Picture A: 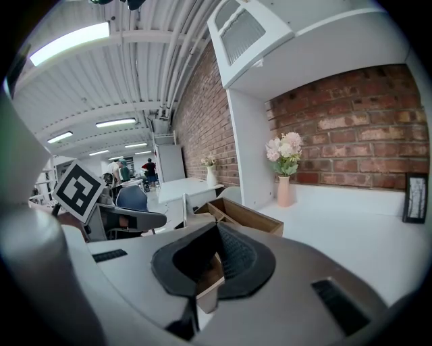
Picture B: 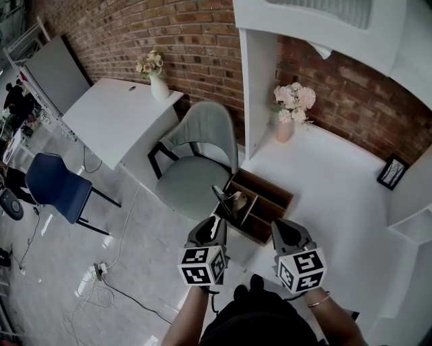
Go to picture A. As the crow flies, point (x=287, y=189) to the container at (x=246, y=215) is 269 mm.
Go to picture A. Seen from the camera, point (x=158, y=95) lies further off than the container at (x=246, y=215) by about 1823 mm.
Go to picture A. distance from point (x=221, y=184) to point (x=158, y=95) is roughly 2787 mm
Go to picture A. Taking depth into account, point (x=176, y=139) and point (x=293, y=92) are 2919 mm apart.
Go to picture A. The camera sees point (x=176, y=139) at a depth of 2758 mm.
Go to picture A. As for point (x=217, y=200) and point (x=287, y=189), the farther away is point (x=287, y=189).
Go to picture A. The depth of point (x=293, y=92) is 352 mm.
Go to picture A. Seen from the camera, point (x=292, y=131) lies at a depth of 425 mm.
